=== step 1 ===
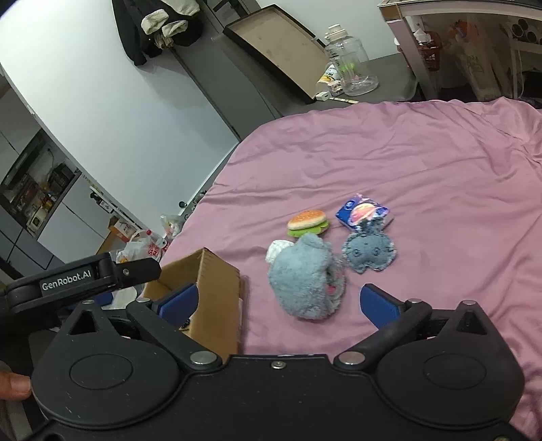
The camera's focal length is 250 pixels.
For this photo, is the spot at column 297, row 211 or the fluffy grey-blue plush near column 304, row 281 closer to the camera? The nearer one is the fluffy grey-blue plush near column 304, row 281.
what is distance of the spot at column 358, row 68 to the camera Somewhere near 0.609 m.
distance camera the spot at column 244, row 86 Approximately 1.327 m.
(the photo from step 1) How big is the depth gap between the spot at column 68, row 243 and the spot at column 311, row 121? Something like 1.245 m.
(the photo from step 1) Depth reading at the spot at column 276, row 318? About 0.326 m from the camera.
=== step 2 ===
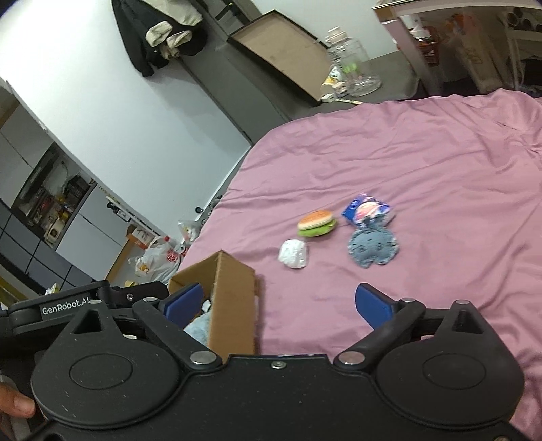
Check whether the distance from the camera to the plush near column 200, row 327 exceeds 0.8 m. Nope.
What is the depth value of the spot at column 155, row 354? The camera is 0.053 m from the spot at column 155, row 354.
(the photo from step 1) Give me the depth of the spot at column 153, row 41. Roughly 1.013 m.
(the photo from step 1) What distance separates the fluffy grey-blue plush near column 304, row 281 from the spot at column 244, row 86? Around 1.396 m.
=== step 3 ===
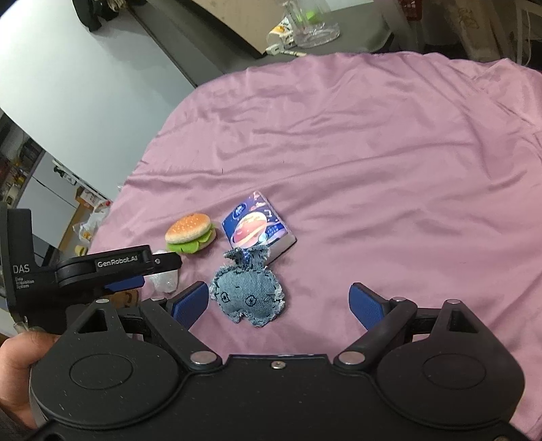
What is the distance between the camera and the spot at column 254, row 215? Somewhere near 0.232 m.
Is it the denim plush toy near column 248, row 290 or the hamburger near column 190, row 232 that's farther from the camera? The hamburger is more distant.
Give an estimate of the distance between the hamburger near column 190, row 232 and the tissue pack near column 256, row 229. Somewhere around 0.077 m.
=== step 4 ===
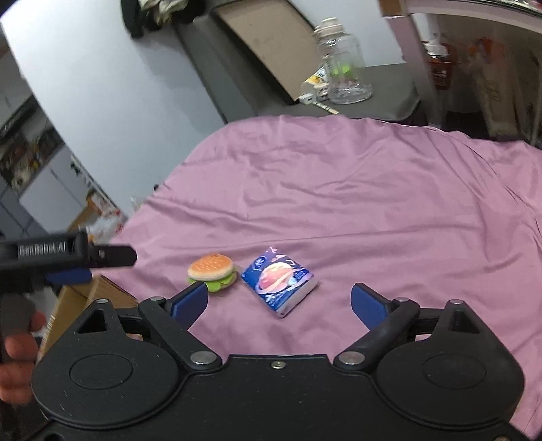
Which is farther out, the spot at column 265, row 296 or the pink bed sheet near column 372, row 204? The pink bed sheet near column 372, row 204.
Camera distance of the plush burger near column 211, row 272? About 0.271 m.
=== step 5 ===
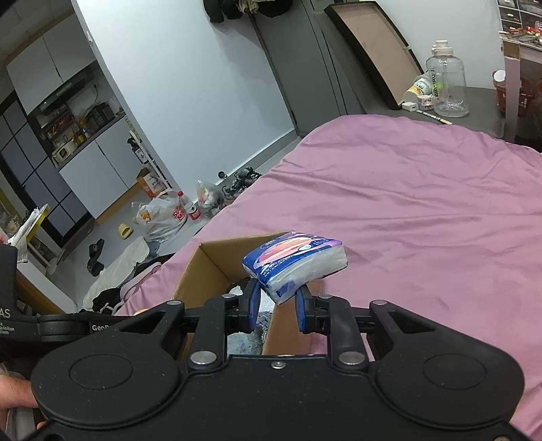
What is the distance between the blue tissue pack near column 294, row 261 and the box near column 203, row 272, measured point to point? Looks like 0.265 m.
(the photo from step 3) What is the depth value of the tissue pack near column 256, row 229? Its depth is about 0.220 m.
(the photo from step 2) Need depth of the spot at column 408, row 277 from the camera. Roughly 0.276 m.
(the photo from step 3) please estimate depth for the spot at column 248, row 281 The spot at column 248, row 281 sits about 0.194 m away.
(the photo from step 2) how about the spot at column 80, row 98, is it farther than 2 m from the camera Nope.
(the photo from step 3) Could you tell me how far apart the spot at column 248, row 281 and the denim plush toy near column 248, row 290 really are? Estimated: 0.008 m.
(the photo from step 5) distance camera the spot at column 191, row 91 I'd say 1.214 m.
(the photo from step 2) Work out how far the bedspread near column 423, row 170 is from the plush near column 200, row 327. Close to 0.423 m.
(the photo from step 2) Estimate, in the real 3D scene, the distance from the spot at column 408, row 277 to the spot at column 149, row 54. Approximately 1.601 m.
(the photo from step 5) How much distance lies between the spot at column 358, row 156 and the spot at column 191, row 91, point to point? Straight line: 1.134 m.
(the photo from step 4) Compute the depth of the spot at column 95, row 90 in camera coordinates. Maybe 0.964 m.
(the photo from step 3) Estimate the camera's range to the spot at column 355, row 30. That's 0.452 m.
